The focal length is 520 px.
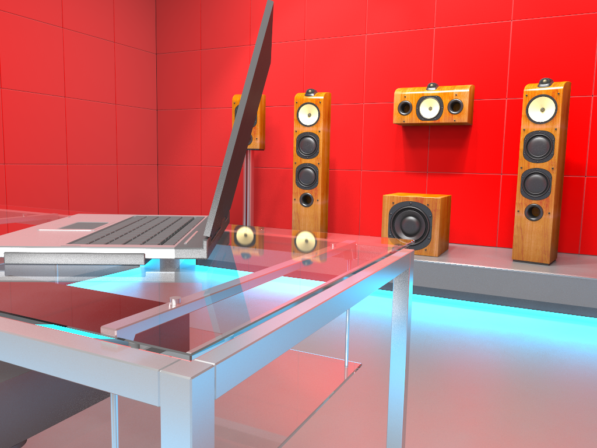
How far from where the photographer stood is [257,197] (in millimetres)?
4368

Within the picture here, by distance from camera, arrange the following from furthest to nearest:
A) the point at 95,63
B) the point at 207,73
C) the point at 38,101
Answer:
the point at 207,73 → the point at 95,63 → the point at 38,101

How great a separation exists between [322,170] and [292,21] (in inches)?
53.5

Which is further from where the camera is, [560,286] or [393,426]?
[560,286]

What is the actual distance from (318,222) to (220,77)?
1.72 m

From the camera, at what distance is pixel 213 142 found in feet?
14.8

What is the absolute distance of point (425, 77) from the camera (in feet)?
12.0

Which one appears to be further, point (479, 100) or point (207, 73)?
point (207, 73)

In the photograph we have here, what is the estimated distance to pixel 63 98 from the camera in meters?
3.86

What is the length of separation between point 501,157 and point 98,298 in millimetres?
3458

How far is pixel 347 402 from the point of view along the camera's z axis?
5.74 feet

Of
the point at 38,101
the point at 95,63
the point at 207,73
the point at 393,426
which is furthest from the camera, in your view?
the point at 207,73

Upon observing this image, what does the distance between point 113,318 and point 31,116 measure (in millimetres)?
3784

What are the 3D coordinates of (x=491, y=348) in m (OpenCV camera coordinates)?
(0.86, 0.55, 2.30)

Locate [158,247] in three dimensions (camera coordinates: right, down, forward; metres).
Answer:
(-0.15, 0.03, 0.57)

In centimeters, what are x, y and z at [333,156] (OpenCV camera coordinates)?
(27, -52, 403)

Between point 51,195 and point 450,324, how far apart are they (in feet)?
9.69

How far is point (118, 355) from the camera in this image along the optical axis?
35 cm

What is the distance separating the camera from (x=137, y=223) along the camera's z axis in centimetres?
78

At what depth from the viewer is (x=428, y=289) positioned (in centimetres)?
320

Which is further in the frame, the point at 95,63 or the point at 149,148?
the point at 149,148

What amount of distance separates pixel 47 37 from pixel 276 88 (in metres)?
1.71

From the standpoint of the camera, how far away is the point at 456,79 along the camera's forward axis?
3562mm
